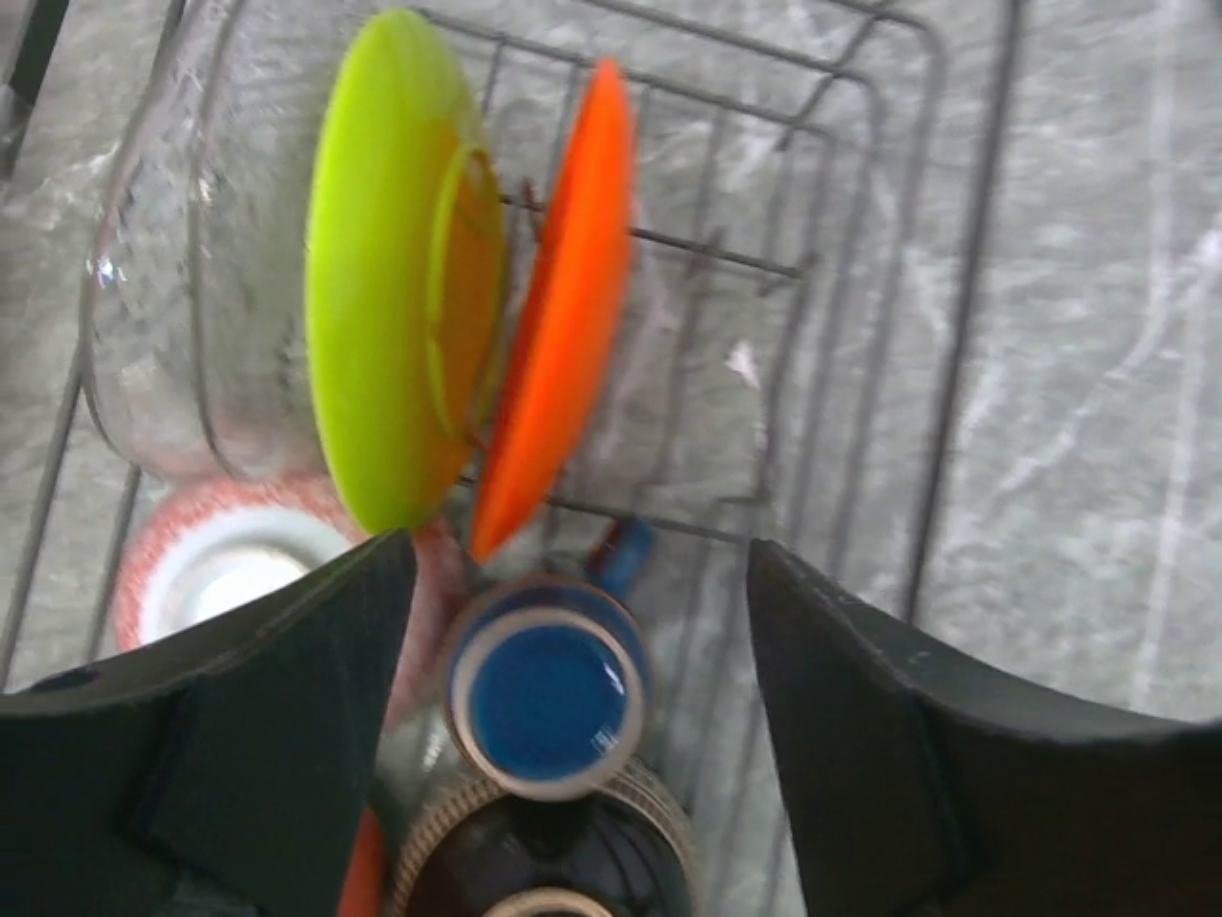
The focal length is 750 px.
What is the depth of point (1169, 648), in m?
0.336
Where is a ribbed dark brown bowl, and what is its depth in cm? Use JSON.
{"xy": [541, 883], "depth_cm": 22.1}
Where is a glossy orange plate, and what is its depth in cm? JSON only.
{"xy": [564, 316], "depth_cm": 16.4}
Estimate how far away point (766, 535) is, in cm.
31.6
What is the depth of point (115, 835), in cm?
6.2
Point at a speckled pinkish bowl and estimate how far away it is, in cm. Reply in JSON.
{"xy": [157, 564], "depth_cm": 22.1}
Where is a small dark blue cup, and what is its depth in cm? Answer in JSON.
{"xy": [545, 698], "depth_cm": 20.2}
